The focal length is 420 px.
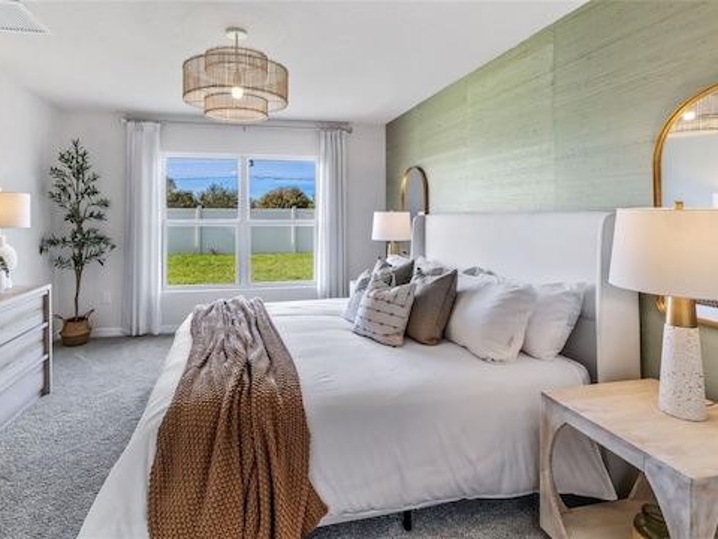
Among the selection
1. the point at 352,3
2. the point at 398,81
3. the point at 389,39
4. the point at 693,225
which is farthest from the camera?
the point at 398,81

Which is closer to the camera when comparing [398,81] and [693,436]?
[693,436]

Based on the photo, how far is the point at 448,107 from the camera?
3.88 meters

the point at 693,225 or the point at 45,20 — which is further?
the point at 45,20

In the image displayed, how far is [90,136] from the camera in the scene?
14.3 feet

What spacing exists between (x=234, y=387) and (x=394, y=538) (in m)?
0.90

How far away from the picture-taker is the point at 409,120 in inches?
184

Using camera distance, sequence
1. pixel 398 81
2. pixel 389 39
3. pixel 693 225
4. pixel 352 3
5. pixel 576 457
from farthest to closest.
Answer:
pixel 398 81, pixel 389 39, pixel 352 3, pixel 576 457, pixel 693 225

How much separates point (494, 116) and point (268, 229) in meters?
2.96

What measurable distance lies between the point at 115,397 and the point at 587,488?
2965mm

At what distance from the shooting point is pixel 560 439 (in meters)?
1.91

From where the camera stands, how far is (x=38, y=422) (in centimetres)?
255

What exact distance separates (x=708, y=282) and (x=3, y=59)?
4.35m

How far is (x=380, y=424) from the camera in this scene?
1670 millimetres

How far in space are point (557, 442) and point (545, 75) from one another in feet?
7.07

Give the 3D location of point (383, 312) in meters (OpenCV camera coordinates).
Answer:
(0.13, 0.24, 2.38)

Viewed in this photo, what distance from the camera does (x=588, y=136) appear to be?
2.45 m

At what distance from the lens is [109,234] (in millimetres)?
4498

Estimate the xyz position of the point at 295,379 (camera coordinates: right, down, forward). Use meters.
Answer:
(-0.27, 0.46, 1.75)

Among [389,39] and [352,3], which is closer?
[352,3]

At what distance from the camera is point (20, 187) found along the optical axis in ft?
11.8

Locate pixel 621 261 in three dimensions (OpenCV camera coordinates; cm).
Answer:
(93, -3, 158)

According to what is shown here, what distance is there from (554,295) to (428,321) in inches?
25.0
